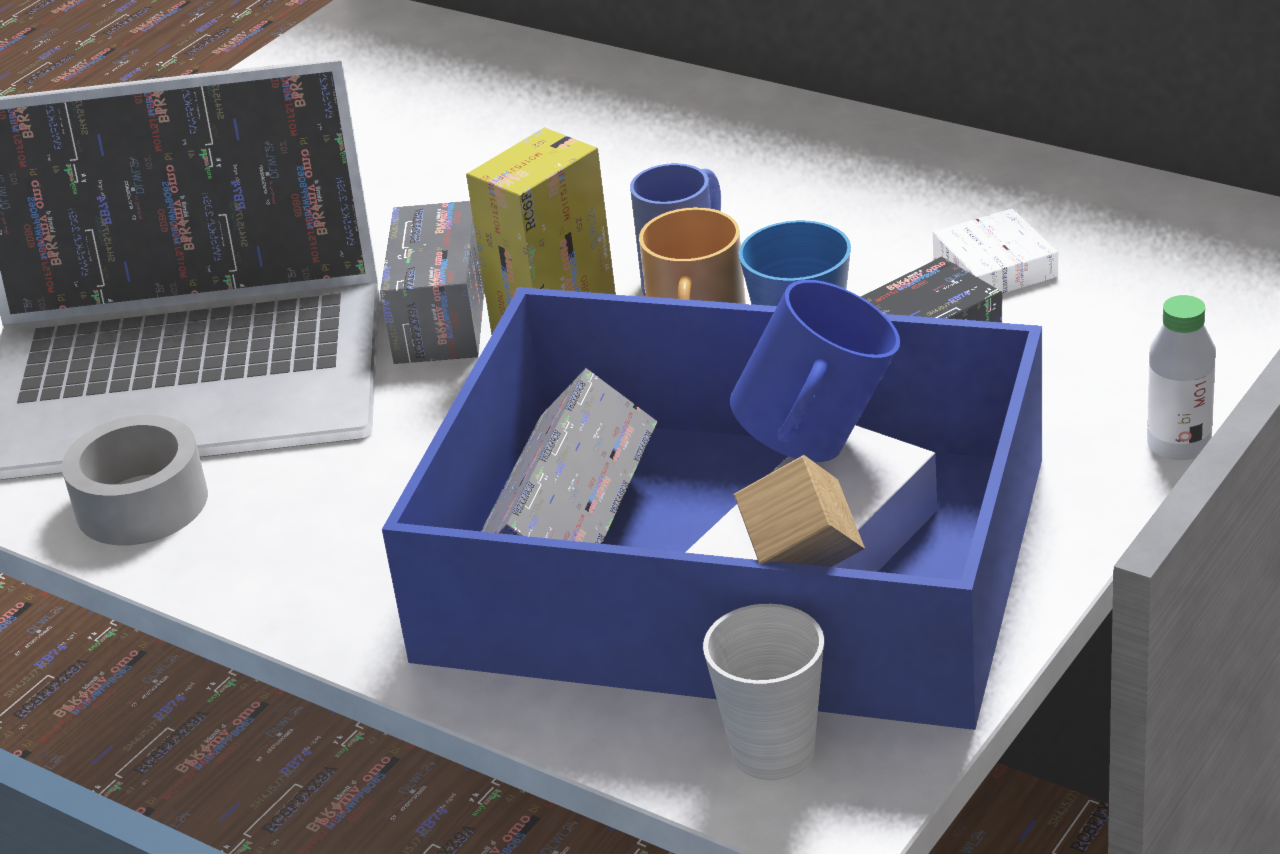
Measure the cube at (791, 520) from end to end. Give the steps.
True span ≈ 7.1 cm
Opposite edges: (749, 537), (845, 499)
Span in the image = √((845 - 749)² + (537 - 499)²) = 103 px
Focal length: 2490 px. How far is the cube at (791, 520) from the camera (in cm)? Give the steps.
Distance = focal length · true span / span in the image = 2490 · 7.1 / 103 = 171.6 cm
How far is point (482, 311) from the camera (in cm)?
210.3
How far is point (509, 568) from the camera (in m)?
1.666
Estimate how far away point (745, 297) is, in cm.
202.6
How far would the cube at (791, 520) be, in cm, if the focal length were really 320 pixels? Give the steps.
Distance = focal length · true span / span in the image = 320 · 7.1 / 103 = 22.1 cm
